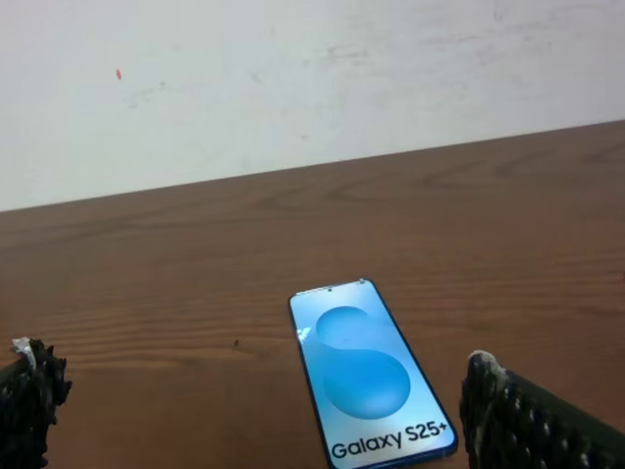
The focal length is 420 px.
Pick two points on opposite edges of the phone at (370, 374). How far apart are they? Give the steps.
Actual span ≈ 7.4 cm
Endpoints: (310, 389), (416, 363)
Span in the image = √((416 − 310)² + (389 − 363)²) = 109 px
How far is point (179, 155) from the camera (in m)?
0.611
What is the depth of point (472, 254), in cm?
38.5
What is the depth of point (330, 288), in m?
0.366
